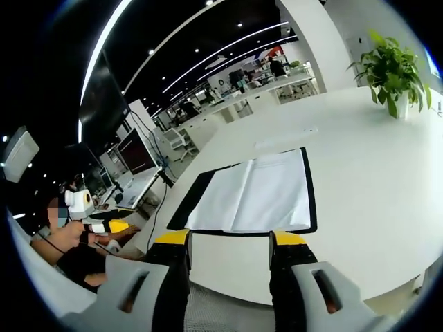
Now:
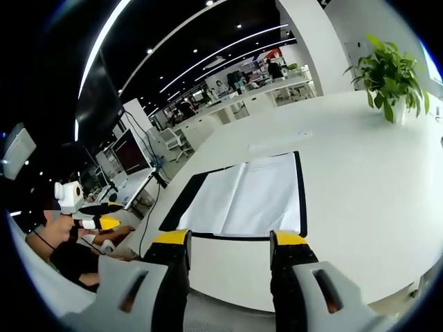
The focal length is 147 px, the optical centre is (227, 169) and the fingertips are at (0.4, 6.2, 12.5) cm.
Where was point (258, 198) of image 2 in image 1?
[267, 195]
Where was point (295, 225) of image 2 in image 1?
[306, 219]
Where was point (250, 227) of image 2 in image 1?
[260, 224]
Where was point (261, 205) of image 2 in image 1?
[271, 202]
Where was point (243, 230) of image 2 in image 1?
[253, 227]
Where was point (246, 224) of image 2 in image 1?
[256, 221]
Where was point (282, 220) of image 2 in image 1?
[292, 215]
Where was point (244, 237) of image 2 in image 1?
[254, 233]
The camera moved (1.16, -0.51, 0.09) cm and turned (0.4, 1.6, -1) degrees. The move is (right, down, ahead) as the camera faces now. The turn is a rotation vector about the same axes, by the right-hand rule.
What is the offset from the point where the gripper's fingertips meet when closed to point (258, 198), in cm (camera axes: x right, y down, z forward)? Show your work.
Same point in image 1: (267, 195)
Lens distortion: small
Corrected for the turn = (267, 195) rotated by (-0.4, -1.6, 1) degrees = (262, 197)
Disparity in x = 262 − 258 = 4 px, too small to triangulate
Estimated depth ≈ 37.2 cm
Right of the camera ≈ 8.1 cm
Down from the camera ≈ 7.8 cm
Offset = (right, down, depth) − fingertips = (8.1, 7.8, 37.2) − (0.4, 6.2, 12.5) = (7.7, 1.6, 24.7) cm
Is that point where the fingertips would close? no
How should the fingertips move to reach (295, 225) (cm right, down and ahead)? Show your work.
Same point in image 1: (306, 219)
Lens distortion: too large to triangulate
Estimated depth ≈ 25.9 cm
Right of the camera ≈ 13.9 cm
Down from the camera ≈ 11.4 cm
Offset = (right, down, depth) − fingertips = (13.9, 11.4, 25.9) − (0.4, 6.2, 12.5) = (13.5, 5.2, 13.4) cm
Is that point where the fingertips would close? no
